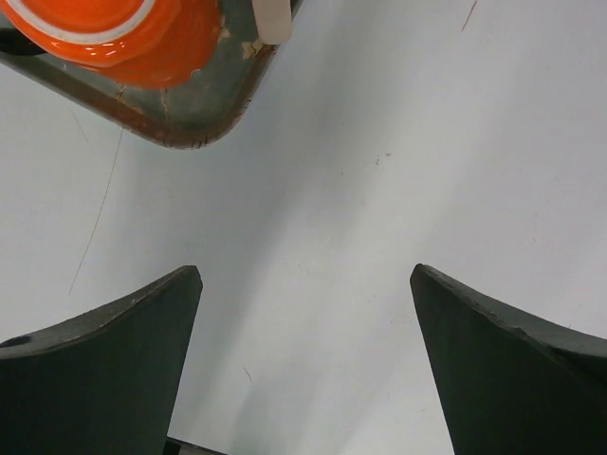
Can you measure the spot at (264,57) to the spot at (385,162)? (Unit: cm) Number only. 10.8
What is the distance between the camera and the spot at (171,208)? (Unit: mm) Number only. 261
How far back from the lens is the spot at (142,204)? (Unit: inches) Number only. 10.2
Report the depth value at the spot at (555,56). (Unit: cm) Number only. 25.4
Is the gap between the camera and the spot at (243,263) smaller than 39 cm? Yes
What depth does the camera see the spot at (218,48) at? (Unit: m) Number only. 0.236
